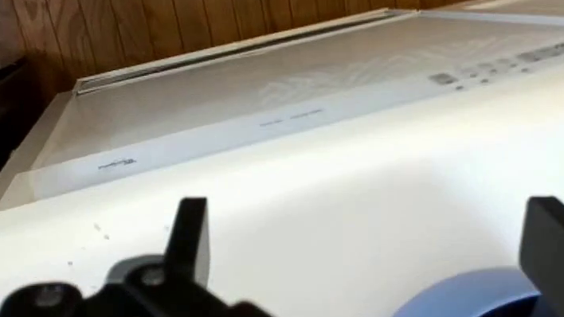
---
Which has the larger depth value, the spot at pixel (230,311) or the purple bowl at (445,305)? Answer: the purple bowl at (445,305)
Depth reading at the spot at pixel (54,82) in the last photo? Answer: 1107 millimetres
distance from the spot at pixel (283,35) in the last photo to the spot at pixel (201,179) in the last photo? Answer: 838 millimetres
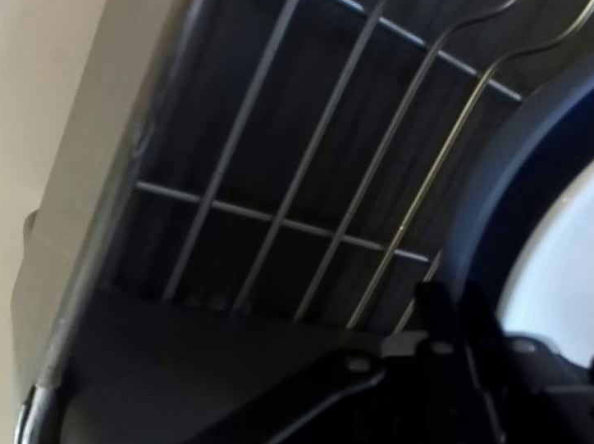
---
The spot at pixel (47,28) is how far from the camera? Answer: 224 millimetres
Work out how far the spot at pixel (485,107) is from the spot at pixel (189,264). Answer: 146 millimetres
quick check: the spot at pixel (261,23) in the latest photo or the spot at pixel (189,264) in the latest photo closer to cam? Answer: the spot at pixel (261,23) in the latest photo
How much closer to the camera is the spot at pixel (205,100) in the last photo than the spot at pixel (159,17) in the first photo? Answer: 906 millimetres
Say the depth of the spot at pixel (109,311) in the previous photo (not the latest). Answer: 112 millimetres
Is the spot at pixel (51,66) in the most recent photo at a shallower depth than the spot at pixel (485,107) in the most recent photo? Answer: yes
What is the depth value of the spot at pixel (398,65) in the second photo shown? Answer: 241 millimetres
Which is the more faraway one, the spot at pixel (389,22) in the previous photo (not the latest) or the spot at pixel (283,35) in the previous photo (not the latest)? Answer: the spot at pixel (283,35) in the previous photo (not the latest)
